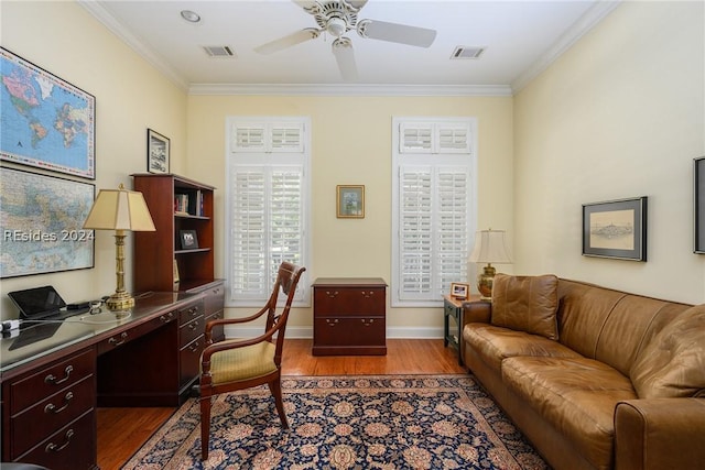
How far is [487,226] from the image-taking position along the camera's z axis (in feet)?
12.8

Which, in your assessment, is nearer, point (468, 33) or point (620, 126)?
point (620, 126)

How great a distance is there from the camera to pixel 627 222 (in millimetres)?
2250

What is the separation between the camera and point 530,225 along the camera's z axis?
11.7 feet

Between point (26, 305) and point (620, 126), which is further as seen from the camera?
point (620, 126)

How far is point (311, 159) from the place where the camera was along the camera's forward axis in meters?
3.88

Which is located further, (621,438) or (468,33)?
(468,33)

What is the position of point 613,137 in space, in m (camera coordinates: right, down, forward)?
(2.04, -0.77, 2.41)

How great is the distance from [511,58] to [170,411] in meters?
4.54

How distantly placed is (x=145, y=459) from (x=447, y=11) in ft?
12.6

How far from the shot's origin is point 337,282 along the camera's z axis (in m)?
3.50

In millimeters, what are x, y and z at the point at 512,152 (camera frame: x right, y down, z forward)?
(2050, -1057, 3938)

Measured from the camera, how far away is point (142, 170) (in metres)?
3.03

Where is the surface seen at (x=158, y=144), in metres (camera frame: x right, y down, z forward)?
(-2.06, -0.96, 3.27)

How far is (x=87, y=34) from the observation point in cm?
238

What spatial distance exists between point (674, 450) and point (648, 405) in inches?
6.2

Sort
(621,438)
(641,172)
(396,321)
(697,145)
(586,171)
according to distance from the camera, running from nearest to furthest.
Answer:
(621,438) → (697,145) → (641,172) → (586,171) → (396,321)

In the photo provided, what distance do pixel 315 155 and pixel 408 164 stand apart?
117 cm

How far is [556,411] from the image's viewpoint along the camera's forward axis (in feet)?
5.20

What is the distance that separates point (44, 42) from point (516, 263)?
476 cm

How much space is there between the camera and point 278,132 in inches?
153

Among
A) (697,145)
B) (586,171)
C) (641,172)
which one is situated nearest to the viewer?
(697,145)

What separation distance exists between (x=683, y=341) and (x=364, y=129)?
336cm
